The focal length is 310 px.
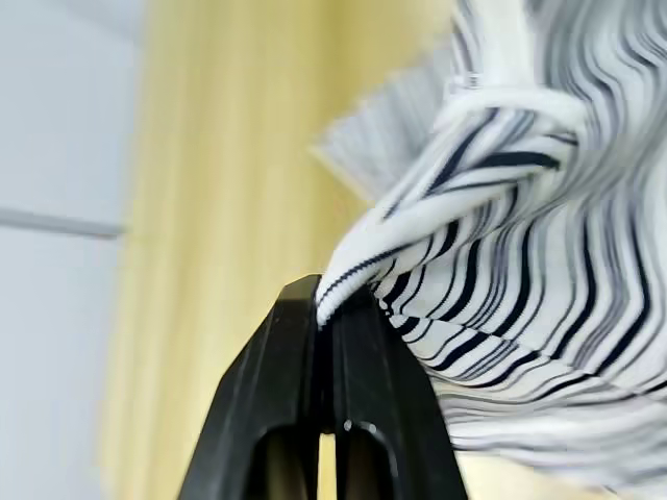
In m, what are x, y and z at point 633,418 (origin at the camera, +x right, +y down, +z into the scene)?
(0.148, 0.075, 0.155)

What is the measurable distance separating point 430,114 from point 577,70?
0.277 feet

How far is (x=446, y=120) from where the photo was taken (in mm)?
201

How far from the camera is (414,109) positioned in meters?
0.233

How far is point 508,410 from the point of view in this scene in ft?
0.575

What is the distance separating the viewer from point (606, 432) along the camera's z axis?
15.9 centimetres

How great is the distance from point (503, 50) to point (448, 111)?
4.7cm

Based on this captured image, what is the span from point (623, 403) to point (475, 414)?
7.1 centimetres

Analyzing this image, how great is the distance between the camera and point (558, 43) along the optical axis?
179mm

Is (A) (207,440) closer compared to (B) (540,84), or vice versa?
(A) (207,440)

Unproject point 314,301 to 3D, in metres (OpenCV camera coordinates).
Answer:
(-0.005, 0.008, 0.071)

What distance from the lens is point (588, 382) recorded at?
0.167 m

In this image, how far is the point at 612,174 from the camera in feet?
0.546

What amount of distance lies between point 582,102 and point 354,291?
187 millimetres

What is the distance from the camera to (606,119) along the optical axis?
0.167 meters

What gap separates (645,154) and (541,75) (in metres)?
0.070

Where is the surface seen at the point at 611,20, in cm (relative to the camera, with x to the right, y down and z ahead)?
(15.1, -13.6, 16.8)

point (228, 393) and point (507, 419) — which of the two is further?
point (507, 419)

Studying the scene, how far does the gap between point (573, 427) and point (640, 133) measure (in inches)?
6.22

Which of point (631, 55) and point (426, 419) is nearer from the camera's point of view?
point (426, 419)

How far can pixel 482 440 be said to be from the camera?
0.180m
